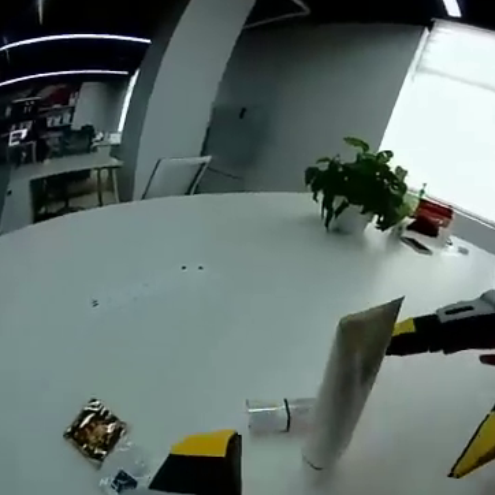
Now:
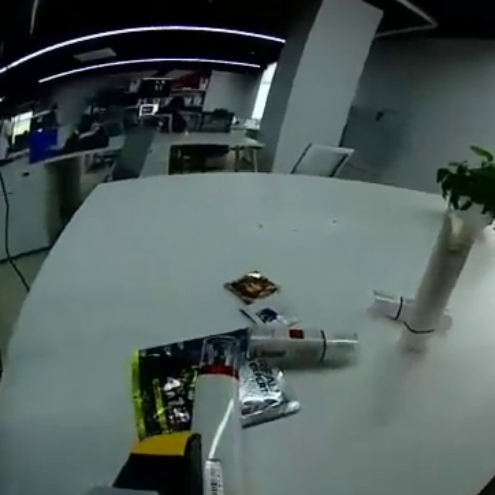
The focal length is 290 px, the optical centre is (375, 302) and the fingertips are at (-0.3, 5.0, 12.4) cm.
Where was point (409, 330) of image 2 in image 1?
[312, 466]
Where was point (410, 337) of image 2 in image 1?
[315, 471]
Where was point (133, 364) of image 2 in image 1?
out of view
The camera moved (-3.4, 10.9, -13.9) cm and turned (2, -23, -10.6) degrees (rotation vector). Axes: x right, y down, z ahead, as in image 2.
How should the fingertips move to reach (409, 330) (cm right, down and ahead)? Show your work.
In image 1: (312, 466)
Lens distortion: too large to triangulate
Depth ~ 35.9 cm
Right of the camera = (x - centre x) * depth / focal length = (409 - 375) * 35.9 / 290 = 4.2 cm
Down from the camera = (y - centre y) * depth / focal length = (330 - 302) * 35.9 / 290 = 3.5 cm
From the fingertips = (right, down, depth) - fingertips = (4.2, 3.5, 35.9) - (-0.3, 5.0, 12.4) = (4.5, -1.5, 23.5) cm
If I closed now, would that point be between the fingertips? no
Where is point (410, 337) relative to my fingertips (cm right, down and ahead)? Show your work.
In image 1: (315, 471)
Lens distortion: too large to triangulate
Depth ~ 36.4 cm
Right of the camera = (x - centre x) * depth / focal length = (410 - 375) * 36.4 / 290 = 4.4 cm
Down from the camera = (y - centre y) * depth / focal length = (337 - 302) * 36.4 / 290 = 4.4 cm
From the fingertips = (right, down, depth) - fingertips = (4.4, 4.4, 36.4) - (-0.3, 5.0, 12.4) = (4.7, -0.6, 24.0) cm
If I closed now, would that point be between the fingertips? no
